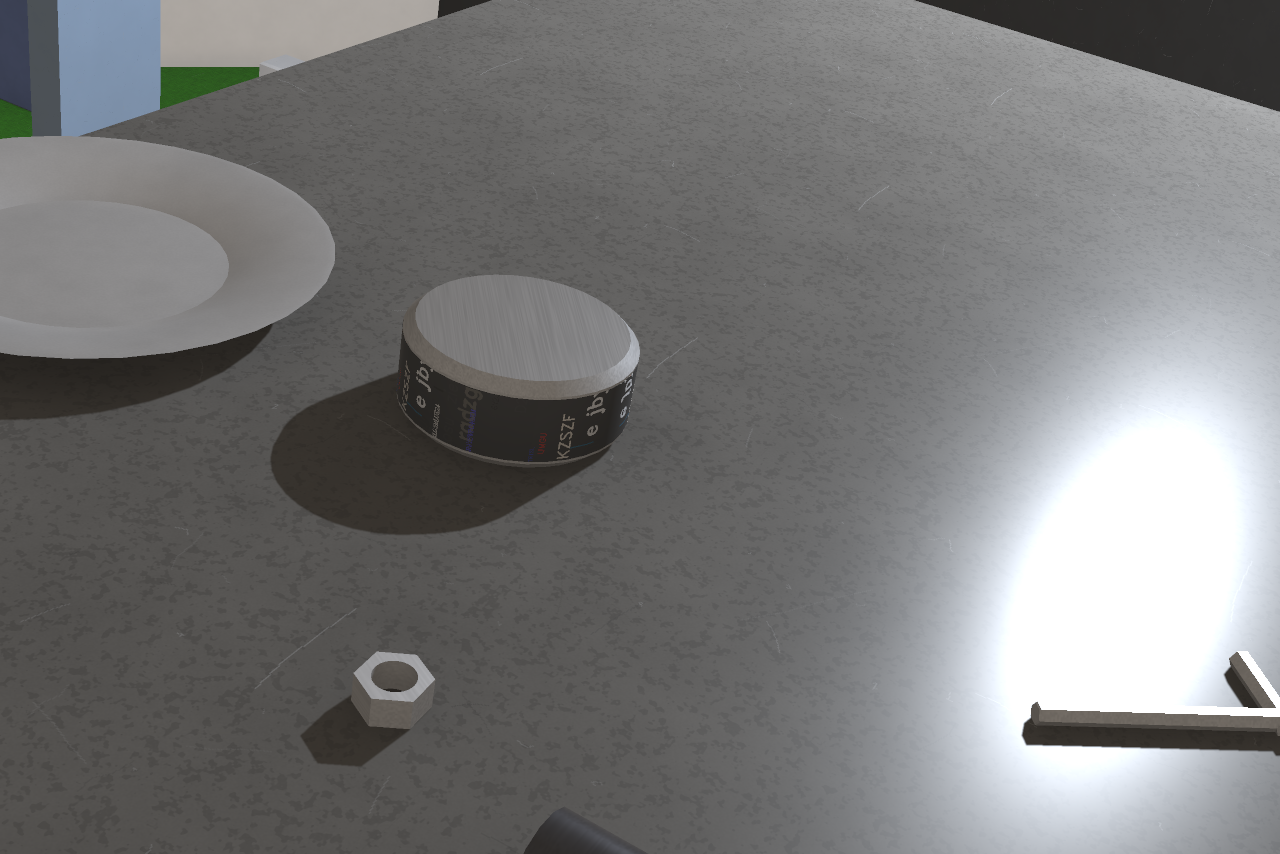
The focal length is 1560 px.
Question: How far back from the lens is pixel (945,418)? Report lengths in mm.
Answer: 621 millimetres.

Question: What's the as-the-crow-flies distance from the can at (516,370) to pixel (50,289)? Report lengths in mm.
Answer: 190 millimetres.

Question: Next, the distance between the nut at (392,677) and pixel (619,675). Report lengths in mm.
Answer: 67 millimetres.

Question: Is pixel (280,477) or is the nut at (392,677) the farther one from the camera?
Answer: Pixel (280,477).

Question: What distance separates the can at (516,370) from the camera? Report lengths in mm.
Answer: 527 millimetres.

